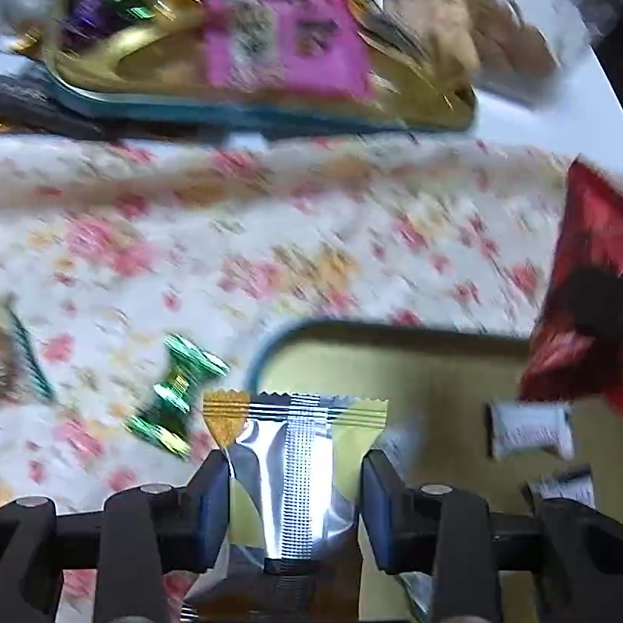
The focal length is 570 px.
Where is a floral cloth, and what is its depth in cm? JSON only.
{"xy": [144, 217], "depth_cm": 32.2}
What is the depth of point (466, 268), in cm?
36.9
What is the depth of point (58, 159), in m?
0.273
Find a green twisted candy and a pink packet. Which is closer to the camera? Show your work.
Green twisted candy: at (179, 395), depth ~ 28.8 cm
Pink packet: at (289, 46), depth ~ 32.0 cm
Depths: 28.8 < 32.0
Closer: green twisted candy
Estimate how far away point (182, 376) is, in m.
0.293
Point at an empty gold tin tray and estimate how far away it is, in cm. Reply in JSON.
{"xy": [455, 361], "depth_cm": 33.7}
